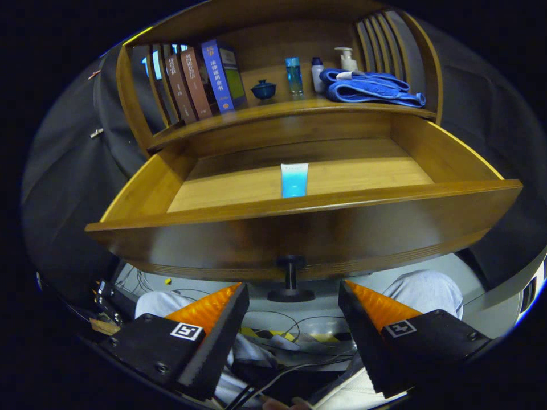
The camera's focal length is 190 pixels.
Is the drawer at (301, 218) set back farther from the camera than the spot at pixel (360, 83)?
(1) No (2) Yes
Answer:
1
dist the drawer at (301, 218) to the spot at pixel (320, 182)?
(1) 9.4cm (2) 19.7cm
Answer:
2
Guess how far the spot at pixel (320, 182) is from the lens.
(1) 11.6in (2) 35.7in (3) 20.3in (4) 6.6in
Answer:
1
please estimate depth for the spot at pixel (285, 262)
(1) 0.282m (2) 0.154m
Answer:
2
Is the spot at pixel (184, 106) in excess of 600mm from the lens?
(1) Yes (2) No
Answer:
2
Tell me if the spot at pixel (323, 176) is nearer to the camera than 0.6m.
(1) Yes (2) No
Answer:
1
